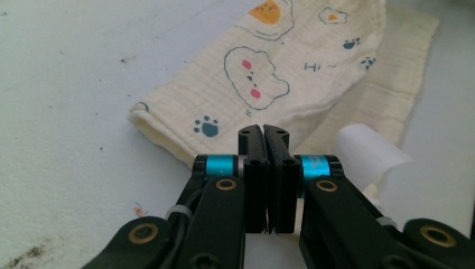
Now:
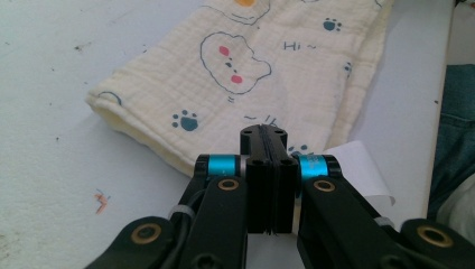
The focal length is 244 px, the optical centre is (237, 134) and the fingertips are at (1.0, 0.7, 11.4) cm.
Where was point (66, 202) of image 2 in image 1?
[107, 212]
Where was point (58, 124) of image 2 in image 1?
[103, 134]
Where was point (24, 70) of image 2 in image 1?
[74, 78]
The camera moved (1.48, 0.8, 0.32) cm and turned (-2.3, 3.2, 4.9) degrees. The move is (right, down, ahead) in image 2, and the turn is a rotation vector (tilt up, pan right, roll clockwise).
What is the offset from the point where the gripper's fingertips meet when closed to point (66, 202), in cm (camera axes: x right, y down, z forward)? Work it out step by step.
Match in image 1: (107, 212)
Lens distortion: small
Corrected for the turn = (107, 212) rotated by (2.3, -3.2, -4.9) degrees = (98, 215)
Disparity in x = 98 - 66 = 32 px
Pixels from centre = 98 - 237 = -139 px
Depth = (focal length * move right - pixels from centre * move ahead) / disparity = (244 * 1.48 - (-139) * 0.32) / 32 = (361.12 - (-44.48)) / 32 = 405.6 / 32 = 12.7 cm
Right of the camera = (x - centre x) * depth / focal length = (66 - 237) * 12.7 / 244 = -8.9 cm
Down from the camera = (y - centre y) * depth / focal length = (202 - 134) * 12.7 / 244 = 3.5 cm
From the fingertips = (right, down, depth) - fingertips = (-8.9, 3.5, 12.7) - (1.0, 0.7, 11.4) = (-9.9, 2.8, 1.3) cm
Is that point where the fingertips would close? no
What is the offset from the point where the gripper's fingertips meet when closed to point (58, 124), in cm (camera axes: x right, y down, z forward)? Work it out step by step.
Match in image 1: (103, 134)
Lens distortion: small
Corrected for the turn = (103, 134) rotated by (2.3, -3.2, -4.9) degrees = (85, 136)
Disparity in x = 85 - 58 = 27 px
Pixels from centre = 85 - 237 = -152 px
Depth = (focal length * move right - pixels from centre * move ahead) / disparity = (244 * 1.48 - (-152) * 0.32) / 27 = (361.12 - (-48.64)) / 27 = 409.76 / 27 = 15.2 cm
Right of the camera: about -11.3 cm
Down from the camera: about -0.6 cm
From the fingertips = (right, down, depth) - fingertips = (-11.3, -0.6, 15.2) - (1.0, 0.7, 11.4) = (-12.3, -1.3, 3.8) cm
Is that point where the fingertips would close? no
